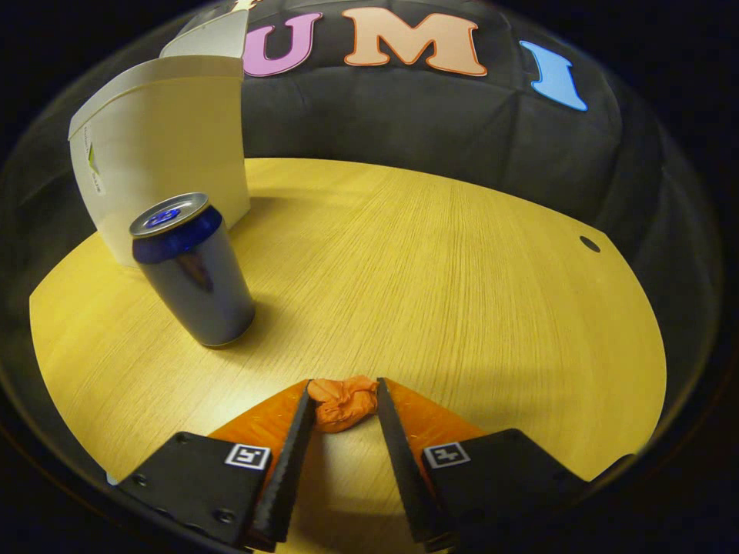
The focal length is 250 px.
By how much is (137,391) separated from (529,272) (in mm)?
387

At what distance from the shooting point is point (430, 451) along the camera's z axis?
6.2 cm

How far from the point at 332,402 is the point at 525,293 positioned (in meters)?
0.209

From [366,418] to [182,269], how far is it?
0.134 meters

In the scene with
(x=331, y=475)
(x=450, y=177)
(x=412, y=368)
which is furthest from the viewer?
(x=450, y=177)

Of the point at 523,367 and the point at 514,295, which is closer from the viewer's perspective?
the point at 523,367

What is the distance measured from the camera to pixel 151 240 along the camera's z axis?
0.278 feet

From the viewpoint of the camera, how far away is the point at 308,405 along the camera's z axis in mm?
104

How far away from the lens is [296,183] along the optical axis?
1.354ft

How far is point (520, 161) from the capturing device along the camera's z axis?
47.6cm

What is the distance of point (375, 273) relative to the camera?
222mm

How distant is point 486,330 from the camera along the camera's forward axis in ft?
0.582

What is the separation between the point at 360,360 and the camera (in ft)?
0.499

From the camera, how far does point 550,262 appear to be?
0.883 feet

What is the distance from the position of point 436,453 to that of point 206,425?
13.0 cm

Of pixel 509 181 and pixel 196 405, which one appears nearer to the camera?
pixel 196 405

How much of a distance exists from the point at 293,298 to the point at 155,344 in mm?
127

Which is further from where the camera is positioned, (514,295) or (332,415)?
(514,295)

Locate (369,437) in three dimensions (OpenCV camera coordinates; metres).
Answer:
(0.002, 0.098, 0.112)

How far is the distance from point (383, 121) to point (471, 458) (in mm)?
701

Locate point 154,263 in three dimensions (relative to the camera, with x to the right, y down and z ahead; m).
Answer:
(-0.102, -0.011, 0.089)

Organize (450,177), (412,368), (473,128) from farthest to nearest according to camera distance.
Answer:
1. (450,177)
2. (473,128)
3. (412,368)

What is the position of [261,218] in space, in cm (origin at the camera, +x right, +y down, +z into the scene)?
(-13.6, -9.0, 29.9)
